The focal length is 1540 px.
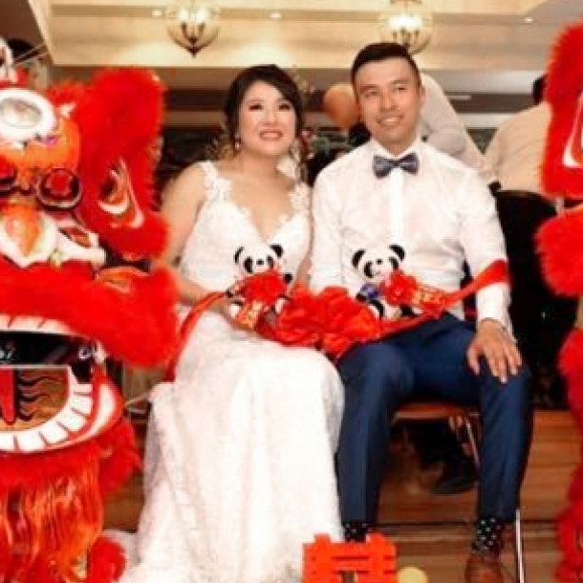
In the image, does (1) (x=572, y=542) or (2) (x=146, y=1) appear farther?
(2) (x=146, y=1)

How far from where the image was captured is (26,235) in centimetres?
294

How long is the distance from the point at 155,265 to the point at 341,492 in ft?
2.10

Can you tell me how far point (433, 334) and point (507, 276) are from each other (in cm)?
22

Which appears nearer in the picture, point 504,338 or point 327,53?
point 504,338

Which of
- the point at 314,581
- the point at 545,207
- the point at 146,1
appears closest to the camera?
the point at 314,581

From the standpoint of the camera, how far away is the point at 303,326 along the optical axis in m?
3.53

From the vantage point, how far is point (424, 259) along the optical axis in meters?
3.71

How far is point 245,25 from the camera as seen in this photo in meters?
14.3

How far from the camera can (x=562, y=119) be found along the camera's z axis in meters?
3.31

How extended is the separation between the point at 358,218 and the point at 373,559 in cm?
99

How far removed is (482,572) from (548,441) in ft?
8.25

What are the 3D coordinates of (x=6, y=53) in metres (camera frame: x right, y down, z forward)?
(-0.58, -0.48, 3.20)

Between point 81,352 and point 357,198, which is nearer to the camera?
point 81,352

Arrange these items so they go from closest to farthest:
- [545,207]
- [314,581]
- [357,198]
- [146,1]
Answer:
1. [314,581]
2. [357,198]
3. [545,207]
4. [146,1]

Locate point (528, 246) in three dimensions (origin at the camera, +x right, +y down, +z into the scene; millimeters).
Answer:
(847, -163, 5499)

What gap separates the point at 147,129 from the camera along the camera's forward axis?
3.21 metres

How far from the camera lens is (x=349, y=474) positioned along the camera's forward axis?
11.0ft

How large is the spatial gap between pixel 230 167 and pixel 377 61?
0.46m

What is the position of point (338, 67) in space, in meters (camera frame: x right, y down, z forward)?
(0.43, -2.04, 14.13)

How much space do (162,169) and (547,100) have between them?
22.2ft

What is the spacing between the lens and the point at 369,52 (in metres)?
3.70

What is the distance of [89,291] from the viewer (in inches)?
115
